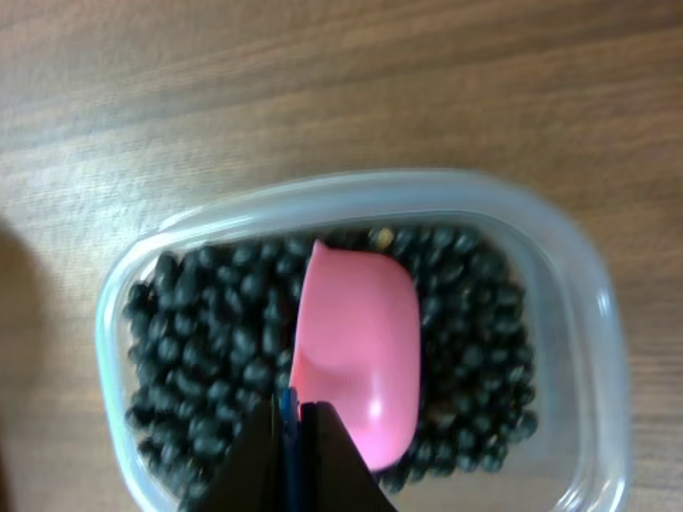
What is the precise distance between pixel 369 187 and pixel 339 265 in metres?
0.026

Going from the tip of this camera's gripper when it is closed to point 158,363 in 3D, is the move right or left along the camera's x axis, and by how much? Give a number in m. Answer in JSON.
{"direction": "left", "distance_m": 0.052}

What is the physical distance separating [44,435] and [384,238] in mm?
248

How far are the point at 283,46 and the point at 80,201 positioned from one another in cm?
13.6

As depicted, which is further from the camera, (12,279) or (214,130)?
(12,279)

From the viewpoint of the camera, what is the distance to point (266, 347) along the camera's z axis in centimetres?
14.9

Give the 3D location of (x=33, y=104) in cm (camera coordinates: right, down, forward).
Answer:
(-17.1, -8.4, 23.8)

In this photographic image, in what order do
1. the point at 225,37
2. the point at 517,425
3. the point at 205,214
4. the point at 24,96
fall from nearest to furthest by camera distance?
the point at 205,214, the point at 517,425, the point at 225,37, the point at 24,96

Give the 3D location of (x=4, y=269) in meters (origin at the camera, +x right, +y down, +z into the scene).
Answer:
(-0.200, 0.008, 0.254)

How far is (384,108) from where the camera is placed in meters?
0.200

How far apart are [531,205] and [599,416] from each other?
0.116 meters

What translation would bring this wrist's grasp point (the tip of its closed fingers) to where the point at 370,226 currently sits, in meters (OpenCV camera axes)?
(0.019, -0.044, 0.056)

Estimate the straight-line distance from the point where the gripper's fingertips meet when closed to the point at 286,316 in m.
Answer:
0.059

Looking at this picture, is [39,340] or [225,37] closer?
[225,37]

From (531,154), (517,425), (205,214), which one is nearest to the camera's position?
(205,214)

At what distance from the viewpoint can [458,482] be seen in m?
0.209

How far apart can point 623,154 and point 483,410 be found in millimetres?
110

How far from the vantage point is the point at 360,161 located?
0.670 ft

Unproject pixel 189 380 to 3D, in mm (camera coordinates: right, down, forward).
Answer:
(-51, 42, 150)

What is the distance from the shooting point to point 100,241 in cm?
23.7

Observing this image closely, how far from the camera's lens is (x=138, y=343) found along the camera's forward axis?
154 millimetres

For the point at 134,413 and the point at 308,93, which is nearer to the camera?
the point at 134,413

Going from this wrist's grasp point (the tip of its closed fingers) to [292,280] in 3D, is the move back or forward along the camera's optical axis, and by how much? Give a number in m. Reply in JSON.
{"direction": "forward", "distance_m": 0.058}

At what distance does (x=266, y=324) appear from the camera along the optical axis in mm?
150

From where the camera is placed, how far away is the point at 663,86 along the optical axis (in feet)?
0.586

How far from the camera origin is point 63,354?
0.251 meters

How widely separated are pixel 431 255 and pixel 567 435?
0.103 metres
